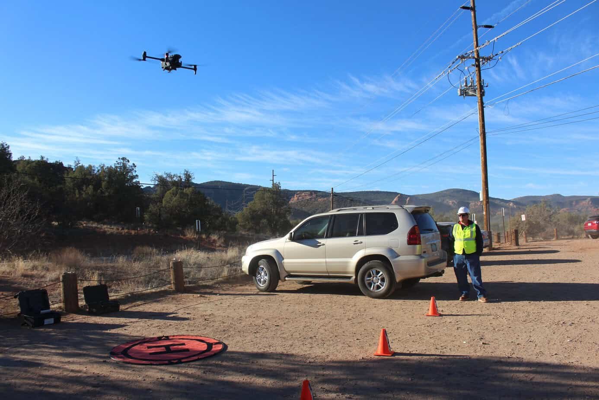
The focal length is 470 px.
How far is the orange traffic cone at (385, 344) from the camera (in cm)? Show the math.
Edge pixels: (385, 328), (377, 356)
True size ≈ 35.5 cm
Size in pixels = sqrt((385 - 377)^2 + (356 - 328)^2) = 29 px
Distance from the camera = focal length * true size / size in pixels = 470 * 35.5 / 29 = 575.3 cm
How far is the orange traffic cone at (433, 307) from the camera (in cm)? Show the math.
Edge pixels: (433, 296), (433, 316)
True size ≈ 35.1 cm
Size in pixels = 316 - 296 = 20 px
Distance from the camera = focal length * true size / size in pixels = 470 * 35.1 / 20 = 824.9 cm
